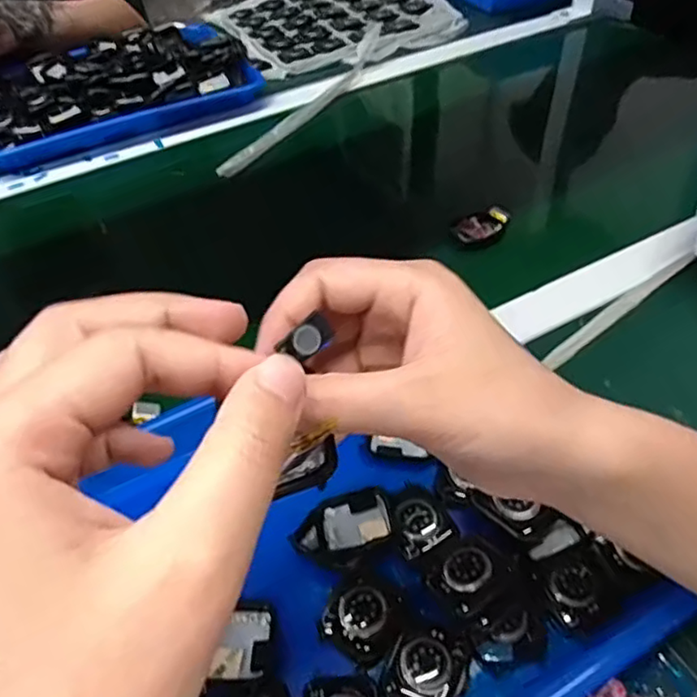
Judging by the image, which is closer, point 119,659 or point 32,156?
point 119,659

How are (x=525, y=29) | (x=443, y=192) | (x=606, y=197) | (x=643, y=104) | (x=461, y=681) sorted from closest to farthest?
1. (x=461, y=681)
2. (x=525, y=29)
3. (x=643, y=104)
4. (x=606, y=197)
5. (x=443, y=192)

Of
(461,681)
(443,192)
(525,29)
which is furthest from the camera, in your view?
(443,192)

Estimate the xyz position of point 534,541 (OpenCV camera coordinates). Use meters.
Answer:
(0.098, 0.102, 0.342)

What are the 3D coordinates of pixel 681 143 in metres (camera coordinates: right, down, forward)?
(0.661, -0.407, 1.279)

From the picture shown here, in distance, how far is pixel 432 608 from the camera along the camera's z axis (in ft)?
1.08

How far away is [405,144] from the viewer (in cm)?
200.8

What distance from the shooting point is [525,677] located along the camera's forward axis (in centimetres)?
31.2

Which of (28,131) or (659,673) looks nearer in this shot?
(659,673)

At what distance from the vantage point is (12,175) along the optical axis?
684 mm

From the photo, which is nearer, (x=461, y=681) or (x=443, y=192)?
(x=461, y=681)

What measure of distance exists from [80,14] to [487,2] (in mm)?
562

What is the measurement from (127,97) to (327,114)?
1.38m

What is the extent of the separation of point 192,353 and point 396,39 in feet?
2.68

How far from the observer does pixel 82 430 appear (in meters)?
0.13

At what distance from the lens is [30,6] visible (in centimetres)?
80.5

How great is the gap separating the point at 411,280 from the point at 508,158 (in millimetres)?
1706

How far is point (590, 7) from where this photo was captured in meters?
0.87

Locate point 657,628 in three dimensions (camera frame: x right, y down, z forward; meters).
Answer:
(0.153, 0.138, 0.320)

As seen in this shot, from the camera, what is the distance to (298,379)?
0.16m

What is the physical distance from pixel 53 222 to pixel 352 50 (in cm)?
44.0

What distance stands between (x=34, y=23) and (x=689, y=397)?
858 mm

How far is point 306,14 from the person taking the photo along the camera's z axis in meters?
0.93
